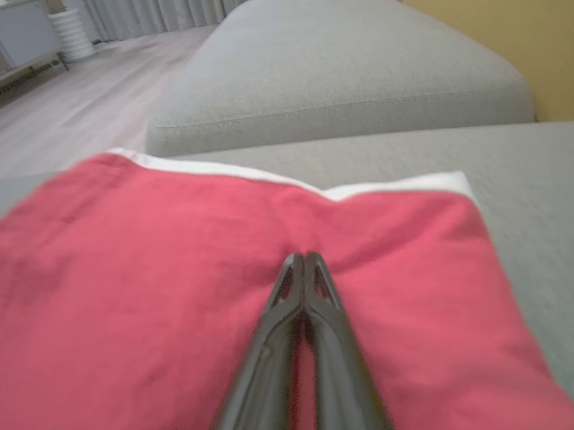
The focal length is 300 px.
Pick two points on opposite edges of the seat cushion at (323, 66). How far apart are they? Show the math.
Physical size ≈ 48.2 cm
Opposite edges: (173, 81), (489, 51)
Size in the image = sqrt((489 - 173)^2 + (81 - 51)^2) = 317 px
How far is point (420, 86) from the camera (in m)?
0.373
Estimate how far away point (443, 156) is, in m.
0.191
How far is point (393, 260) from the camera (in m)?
0.106
